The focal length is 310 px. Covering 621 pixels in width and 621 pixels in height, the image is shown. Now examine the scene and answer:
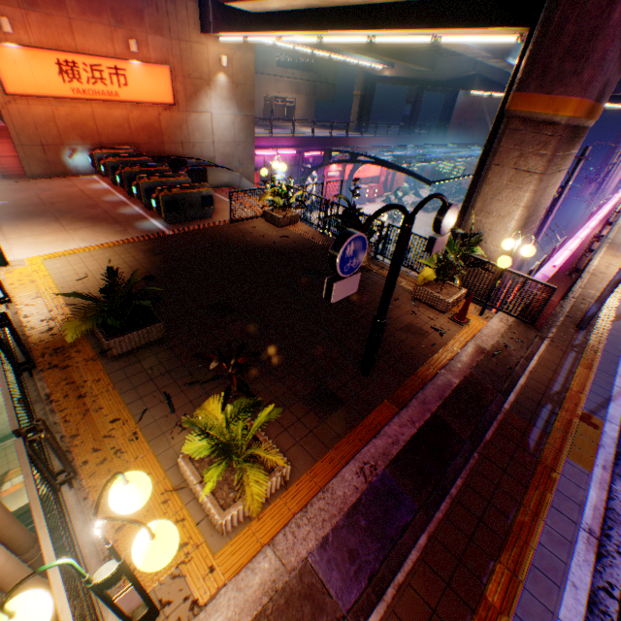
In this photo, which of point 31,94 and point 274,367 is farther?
point 31,94

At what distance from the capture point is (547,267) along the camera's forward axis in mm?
11508

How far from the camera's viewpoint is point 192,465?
13.0 ft

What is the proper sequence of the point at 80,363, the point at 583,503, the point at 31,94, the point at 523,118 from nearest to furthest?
1. the point at 583,503
2. the point at 80,363
3. the point at 523,118
4. the point at 31,94

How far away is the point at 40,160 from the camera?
45.1 feet

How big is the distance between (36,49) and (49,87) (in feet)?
4.03

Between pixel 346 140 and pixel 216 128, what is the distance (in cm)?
1796

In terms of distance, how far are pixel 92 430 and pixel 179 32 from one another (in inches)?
735

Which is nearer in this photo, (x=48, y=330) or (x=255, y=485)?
(x=255, y=485)

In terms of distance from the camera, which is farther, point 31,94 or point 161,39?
point 161,39

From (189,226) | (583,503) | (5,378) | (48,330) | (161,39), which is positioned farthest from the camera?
(161,39)

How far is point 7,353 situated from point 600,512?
31.1 feet

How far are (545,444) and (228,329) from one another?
21.1 ft

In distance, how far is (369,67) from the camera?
132 feet

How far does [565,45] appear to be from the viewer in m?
6.40

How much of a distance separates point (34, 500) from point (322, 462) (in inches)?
129

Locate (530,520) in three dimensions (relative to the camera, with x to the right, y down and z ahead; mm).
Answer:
(3138, 3000, 4434)

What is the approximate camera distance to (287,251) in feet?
34.3

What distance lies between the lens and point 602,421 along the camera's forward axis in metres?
6.05

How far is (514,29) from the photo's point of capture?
7543 millimetres

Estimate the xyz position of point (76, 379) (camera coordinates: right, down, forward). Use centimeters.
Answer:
(-405, 120, 537)

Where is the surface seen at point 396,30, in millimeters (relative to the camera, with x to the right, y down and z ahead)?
(2582, -8417, 9336)

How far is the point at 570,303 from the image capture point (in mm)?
9906
